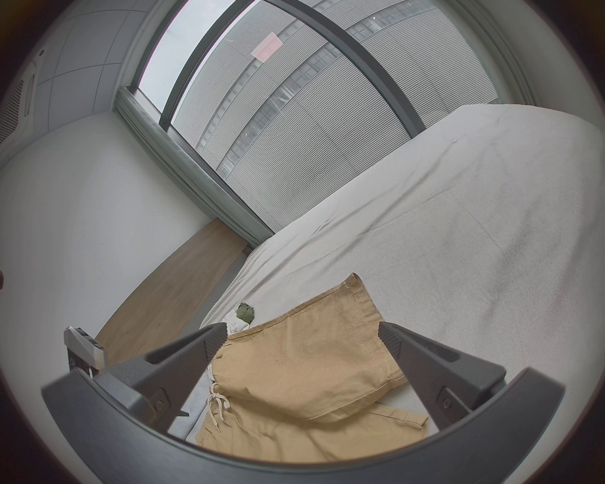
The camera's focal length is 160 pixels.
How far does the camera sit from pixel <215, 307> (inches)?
Pixel <215, 307> sits about 37.7 in away.

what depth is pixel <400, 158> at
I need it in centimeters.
The depth is 62.9 cm.

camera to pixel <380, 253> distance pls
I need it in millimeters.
It's 330 mm away.

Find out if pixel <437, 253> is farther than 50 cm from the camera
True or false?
false

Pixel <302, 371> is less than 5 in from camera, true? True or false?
false

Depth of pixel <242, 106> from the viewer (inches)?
Close to 38.3 in.

